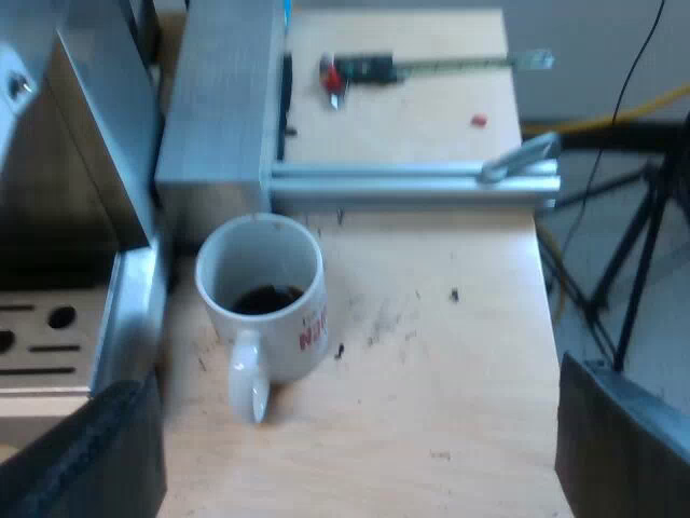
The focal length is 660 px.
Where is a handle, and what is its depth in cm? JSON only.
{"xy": [248, 371], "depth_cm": 40.0}
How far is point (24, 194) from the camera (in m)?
0.441
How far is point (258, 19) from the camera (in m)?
0.592
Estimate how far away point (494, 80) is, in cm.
65.7
